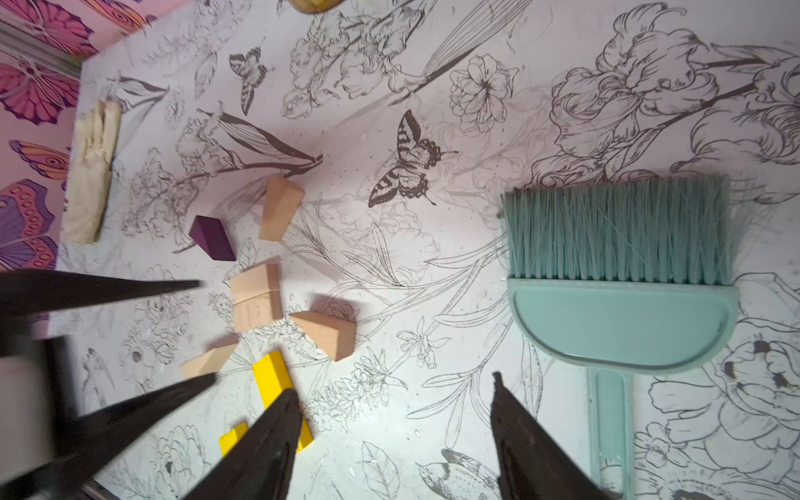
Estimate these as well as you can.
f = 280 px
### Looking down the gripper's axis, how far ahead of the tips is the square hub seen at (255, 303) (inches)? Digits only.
7.2

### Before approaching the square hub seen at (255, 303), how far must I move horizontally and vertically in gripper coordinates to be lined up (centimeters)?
left 15.2 / down 10.2

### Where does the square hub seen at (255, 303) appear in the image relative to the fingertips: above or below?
above

